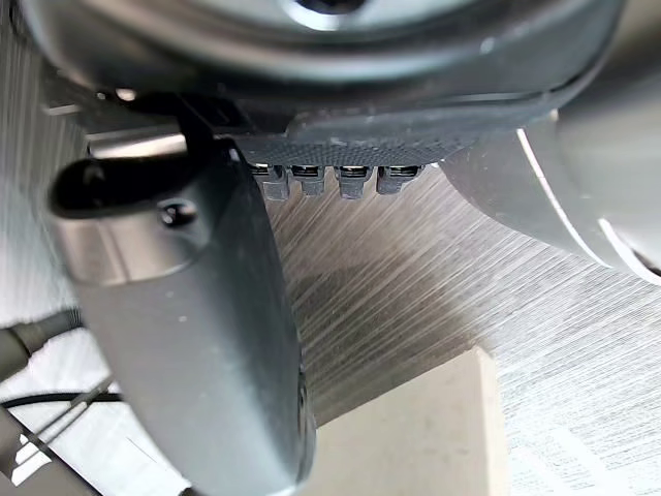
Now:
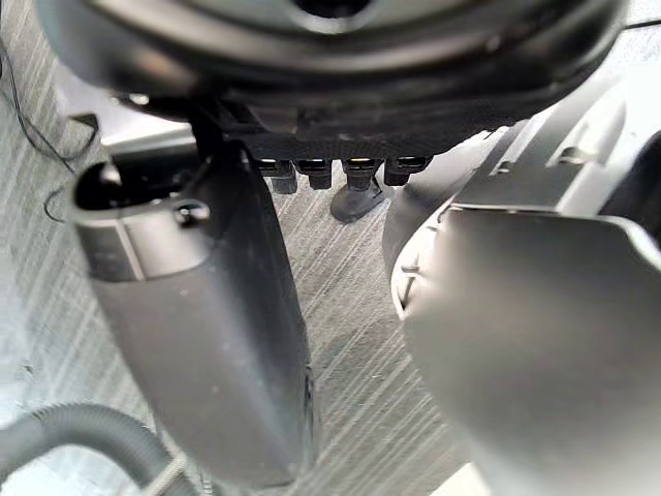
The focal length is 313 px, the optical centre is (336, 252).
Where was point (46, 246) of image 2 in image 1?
hidden
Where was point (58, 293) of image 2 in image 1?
hidden
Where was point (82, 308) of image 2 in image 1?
hidden
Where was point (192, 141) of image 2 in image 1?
moved
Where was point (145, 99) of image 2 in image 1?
moved
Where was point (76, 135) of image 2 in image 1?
hidden
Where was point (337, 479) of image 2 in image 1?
hidden
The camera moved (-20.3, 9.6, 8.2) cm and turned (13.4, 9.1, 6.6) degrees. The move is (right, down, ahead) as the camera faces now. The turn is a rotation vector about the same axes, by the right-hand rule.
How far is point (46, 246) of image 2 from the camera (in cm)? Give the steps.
In image 1: hidden, so can't triangulate
Depth by eye ≈ 71.8 cm
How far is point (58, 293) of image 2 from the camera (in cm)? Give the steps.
In image 1: hidden, so can't triangulate
Depth by eye ≈ 74.3 cm
